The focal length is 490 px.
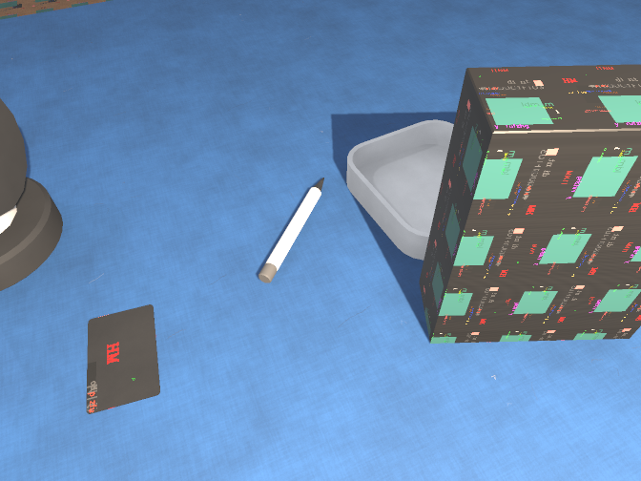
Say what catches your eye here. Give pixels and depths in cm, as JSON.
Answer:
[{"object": "marker", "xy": [290, 234], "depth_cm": 46.4}, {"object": "card", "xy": [121, 359], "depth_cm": 39.4}, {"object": "box", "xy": [583, 196], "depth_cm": 27.4}]

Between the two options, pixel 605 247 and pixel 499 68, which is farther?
pixel 605 247

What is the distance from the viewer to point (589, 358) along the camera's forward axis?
38.7cm

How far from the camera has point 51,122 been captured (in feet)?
2.006

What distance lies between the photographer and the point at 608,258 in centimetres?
31.7

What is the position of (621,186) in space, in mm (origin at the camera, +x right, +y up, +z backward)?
(167, 30, -269)

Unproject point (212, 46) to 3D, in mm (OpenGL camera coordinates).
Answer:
(-161, 290, -733)

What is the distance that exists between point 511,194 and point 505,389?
174mm

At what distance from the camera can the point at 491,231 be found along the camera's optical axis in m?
0.296

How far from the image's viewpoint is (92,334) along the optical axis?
0.410m

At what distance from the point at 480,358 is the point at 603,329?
0.327 feet

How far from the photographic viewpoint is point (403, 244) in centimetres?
45.6

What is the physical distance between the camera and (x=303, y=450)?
1.132 ft

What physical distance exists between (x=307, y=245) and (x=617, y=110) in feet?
0.933

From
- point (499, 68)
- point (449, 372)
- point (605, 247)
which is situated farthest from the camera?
point (449, 372)

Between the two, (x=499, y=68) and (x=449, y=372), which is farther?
(x=449, y=372)

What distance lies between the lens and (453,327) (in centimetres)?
38.0

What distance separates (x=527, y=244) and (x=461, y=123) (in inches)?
3.41
